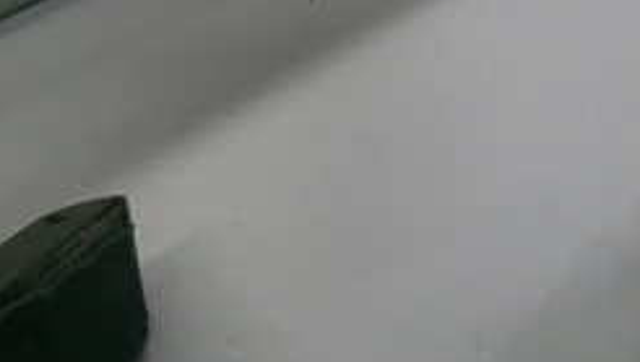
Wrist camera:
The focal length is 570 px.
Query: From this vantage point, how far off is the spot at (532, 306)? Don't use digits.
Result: Nine centimetres.
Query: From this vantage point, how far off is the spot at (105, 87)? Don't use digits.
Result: Twelve centimetres.
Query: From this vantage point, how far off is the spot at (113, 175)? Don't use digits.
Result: Eleven centimetres.
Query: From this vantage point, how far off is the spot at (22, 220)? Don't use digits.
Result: Eleven centimetres.
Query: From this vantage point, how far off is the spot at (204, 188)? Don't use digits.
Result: Eleven centimetres.
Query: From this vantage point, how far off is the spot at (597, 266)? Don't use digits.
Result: Ten centimetres.
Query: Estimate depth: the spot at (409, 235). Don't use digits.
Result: Ten centimetres.
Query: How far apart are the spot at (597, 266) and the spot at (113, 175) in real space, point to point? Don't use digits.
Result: Nine centimetres.
